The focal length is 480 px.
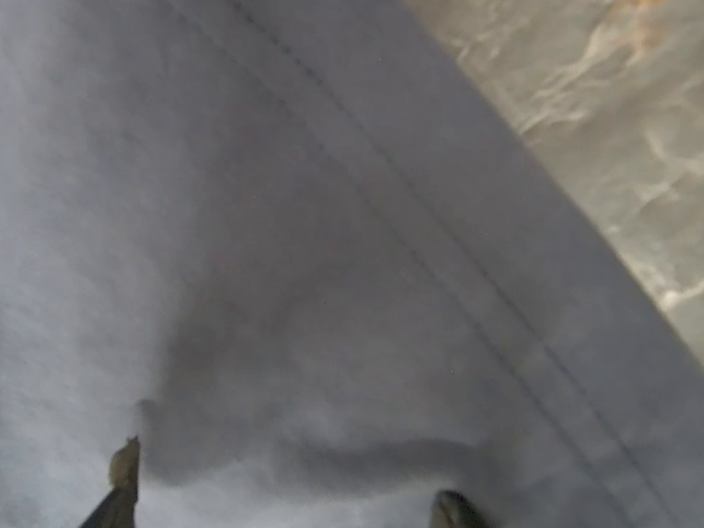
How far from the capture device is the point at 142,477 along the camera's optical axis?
0.352 ft

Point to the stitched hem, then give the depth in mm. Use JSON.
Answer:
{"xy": [486, 221], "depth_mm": 80}

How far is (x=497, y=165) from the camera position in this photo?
7.7 centimetres

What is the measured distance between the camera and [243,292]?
3.53 inches

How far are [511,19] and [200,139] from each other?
0.05 metres

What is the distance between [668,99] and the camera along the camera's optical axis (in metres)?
0.07

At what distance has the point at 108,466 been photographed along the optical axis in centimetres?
10.8

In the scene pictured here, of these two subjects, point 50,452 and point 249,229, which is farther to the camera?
point 50,452

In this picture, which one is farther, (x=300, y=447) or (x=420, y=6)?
(x=300, y=447)

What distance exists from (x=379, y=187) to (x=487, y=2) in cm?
2.9

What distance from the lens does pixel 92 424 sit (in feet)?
0.34

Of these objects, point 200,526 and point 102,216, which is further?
point 200,526

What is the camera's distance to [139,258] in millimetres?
89

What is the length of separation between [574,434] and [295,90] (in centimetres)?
7.3

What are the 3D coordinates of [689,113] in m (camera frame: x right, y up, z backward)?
(0.046, 0.020, -0.073)

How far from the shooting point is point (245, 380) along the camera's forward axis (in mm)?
96

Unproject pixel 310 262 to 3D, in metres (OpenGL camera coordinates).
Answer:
(-0.008, 0.000, -0.086)

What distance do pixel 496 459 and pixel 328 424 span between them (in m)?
0.03
